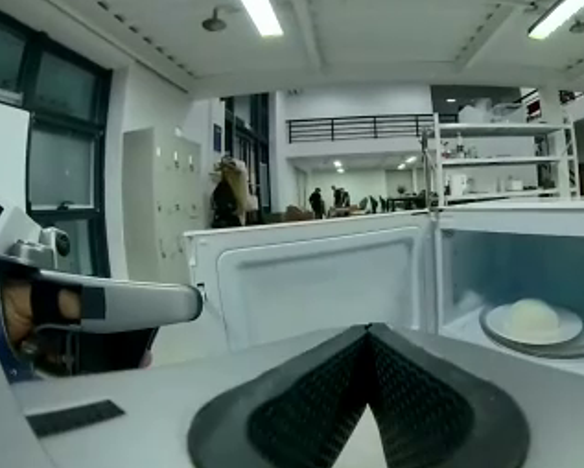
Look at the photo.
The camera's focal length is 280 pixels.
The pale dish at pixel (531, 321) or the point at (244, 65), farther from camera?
the point at (244, 65)
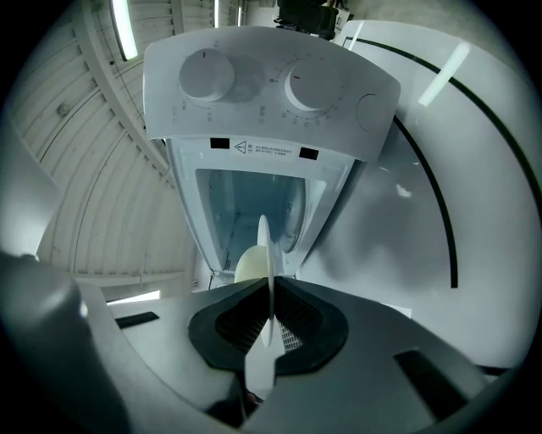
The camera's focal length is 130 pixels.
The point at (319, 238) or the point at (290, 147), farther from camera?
the point at (319, 238)
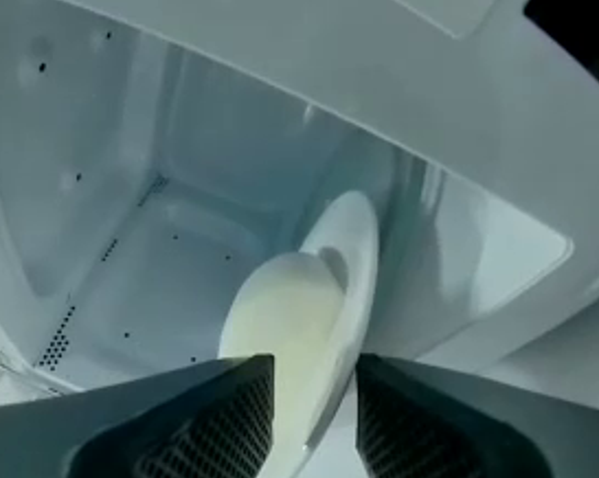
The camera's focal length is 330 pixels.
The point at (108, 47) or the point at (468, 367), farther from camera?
the point at (108, 47)
